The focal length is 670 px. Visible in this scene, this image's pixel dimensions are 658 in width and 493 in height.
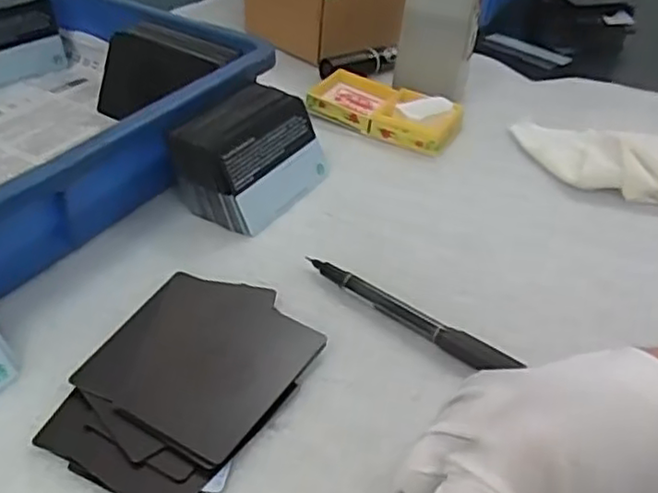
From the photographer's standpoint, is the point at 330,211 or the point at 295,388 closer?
the point at 295,388

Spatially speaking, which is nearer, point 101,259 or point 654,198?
point 101,259

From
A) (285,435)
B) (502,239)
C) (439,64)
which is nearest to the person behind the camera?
(285,435)

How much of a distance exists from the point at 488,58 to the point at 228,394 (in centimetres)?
44.8

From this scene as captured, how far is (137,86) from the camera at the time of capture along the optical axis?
46.1 centimetres

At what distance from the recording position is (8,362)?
0.30 m

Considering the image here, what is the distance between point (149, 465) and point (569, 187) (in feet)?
1.06

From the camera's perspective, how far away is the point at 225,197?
15.03 inches

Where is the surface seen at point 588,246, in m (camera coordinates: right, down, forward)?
(0.158, 0.000, 0.403)

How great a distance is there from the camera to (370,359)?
12.70 inches

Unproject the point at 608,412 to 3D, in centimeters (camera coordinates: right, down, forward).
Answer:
(9.5, 5.6, 22.1)

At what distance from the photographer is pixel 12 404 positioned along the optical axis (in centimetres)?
28.8

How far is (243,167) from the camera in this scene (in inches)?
15.16

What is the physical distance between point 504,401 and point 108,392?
167 mm

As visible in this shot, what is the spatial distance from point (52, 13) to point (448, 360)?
15.72 inches

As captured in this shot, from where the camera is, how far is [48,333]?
1.050ft

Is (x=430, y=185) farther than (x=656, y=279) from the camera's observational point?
Yes

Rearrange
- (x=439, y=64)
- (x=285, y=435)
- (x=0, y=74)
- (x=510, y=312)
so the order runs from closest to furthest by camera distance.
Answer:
(x=285, y=435)
(x=510, y=312)
(x=0, y=74)
(x=439, y=64)

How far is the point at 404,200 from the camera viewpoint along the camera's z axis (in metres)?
0.43

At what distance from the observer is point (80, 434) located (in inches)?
10.74

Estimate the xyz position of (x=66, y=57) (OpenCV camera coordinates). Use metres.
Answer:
(-0.203, -0.146, 0.530)

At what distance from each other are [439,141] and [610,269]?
0.490 feet

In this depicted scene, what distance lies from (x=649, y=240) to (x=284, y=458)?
0.27 m
